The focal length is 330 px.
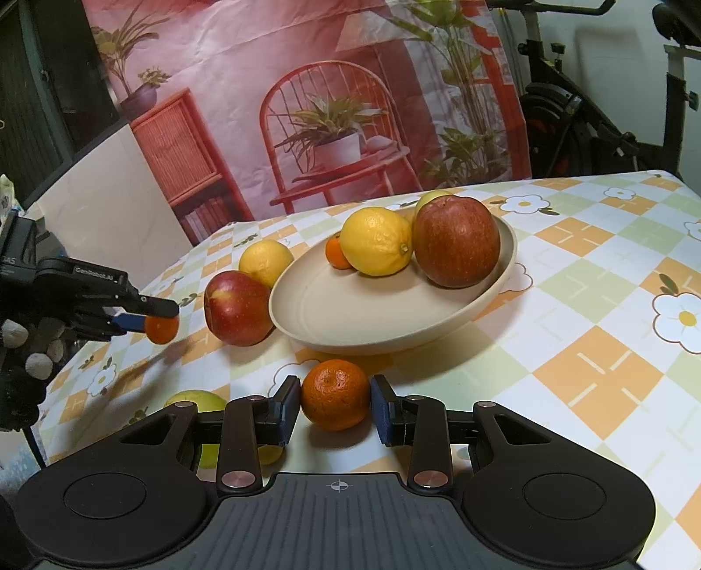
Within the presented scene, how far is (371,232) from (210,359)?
0.571 feet

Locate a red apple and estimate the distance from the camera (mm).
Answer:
(456, 240), 189 mm

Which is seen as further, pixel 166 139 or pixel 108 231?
pixel 108 231

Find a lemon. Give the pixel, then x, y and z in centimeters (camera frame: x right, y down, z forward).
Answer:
[377,247], at (3.0, -4.2, 23.2)

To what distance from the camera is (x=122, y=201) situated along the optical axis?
106.1cm

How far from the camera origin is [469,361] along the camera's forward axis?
0.554 feet

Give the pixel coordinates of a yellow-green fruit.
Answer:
[197, 401]

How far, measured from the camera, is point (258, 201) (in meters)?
0.914

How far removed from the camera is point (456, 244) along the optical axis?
19.0 cm

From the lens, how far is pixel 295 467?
0.509ft

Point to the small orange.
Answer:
[163, 330]

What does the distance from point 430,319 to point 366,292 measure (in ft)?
0.223

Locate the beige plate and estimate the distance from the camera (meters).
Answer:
(394, 346), 0.172 meters

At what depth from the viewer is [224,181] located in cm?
86.0

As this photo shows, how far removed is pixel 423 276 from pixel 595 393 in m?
0.155

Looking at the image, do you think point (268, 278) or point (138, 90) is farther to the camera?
point (138, 90)

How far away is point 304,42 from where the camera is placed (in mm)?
706

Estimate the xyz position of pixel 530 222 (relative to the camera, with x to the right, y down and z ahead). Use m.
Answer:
(0.183, -0.079, 0.260)

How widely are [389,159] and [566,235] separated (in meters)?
0.814

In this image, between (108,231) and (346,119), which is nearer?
(346,119)

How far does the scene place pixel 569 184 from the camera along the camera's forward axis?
0.297 metres

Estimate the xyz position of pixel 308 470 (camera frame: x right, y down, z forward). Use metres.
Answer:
(-0.014, 0.083, 0.151)

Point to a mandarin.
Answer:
[335,392]
